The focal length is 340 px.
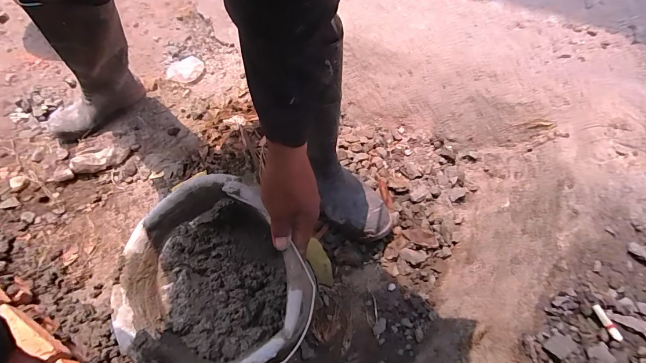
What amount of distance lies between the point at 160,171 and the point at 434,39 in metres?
0.739

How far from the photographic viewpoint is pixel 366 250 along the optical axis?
648mm

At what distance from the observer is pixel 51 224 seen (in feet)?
2.717

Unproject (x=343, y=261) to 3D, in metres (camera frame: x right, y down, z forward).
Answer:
(0.038, 0.148, 0.636)

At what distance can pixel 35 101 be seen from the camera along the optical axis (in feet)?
3.261

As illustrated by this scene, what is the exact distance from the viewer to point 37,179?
90.0 centimetres

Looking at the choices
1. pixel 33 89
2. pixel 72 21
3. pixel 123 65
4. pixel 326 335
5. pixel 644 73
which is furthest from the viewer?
pixel 33 89

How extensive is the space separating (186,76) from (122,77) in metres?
0.173

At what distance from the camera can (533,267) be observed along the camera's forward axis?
44.5cm

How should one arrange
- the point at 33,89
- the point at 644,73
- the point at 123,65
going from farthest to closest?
the point at 33,89
the point at 123,65
the point at 644,73

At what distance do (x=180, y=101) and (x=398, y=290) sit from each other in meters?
0.803

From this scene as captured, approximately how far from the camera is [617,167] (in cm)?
48.8

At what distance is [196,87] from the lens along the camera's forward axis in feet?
3.362

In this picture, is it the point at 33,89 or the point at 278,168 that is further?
the point at 33,89

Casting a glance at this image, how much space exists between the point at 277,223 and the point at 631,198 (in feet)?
1.554

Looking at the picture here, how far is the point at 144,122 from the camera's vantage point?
0.980 metres

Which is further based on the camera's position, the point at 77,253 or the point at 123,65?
the point at 123,65

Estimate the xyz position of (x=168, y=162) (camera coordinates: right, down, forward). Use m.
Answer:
(-0.398, -0.050, 0.882)

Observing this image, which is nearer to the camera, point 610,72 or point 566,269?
point 566,269

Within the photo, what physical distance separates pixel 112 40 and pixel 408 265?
0.842 m

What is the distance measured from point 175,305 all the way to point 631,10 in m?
1.067

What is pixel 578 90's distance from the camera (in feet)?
2.035

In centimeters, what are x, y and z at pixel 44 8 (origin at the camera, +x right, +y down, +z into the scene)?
(-58.0, -35.9, 71.2)
